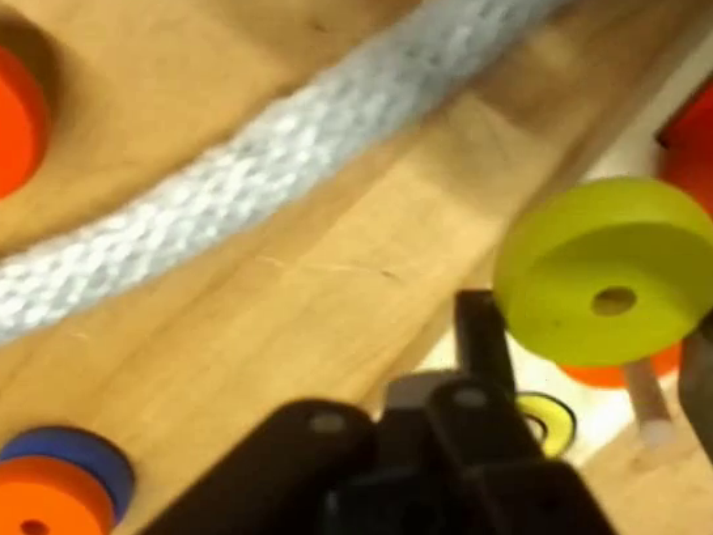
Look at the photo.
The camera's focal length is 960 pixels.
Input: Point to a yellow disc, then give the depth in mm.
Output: (610, 243), 146 millimeters
